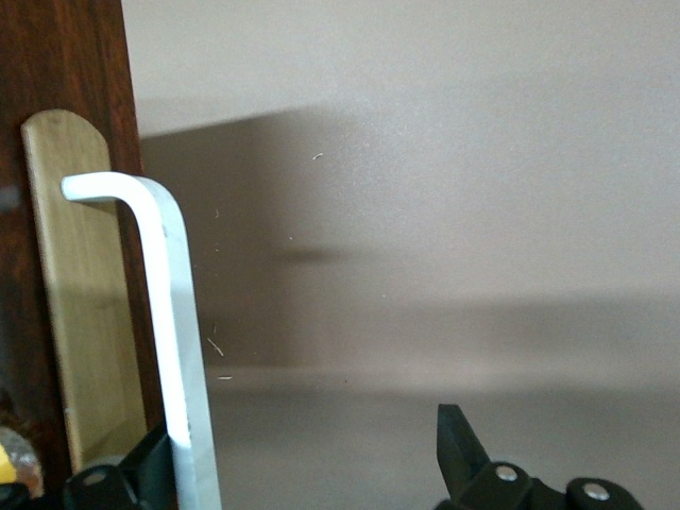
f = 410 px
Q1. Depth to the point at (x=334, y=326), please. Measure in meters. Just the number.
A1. 0.270

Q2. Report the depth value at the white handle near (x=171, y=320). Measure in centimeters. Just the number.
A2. 11.9

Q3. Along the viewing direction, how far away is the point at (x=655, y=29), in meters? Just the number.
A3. 0.215

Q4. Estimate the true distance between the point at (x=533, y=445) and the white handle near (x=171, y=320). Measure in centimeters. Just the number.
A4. 23.0

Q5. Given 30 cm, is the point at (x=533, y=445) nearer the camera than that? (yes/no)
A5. yes

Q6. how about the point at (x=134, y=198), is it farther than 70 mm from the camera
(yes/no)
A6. yes

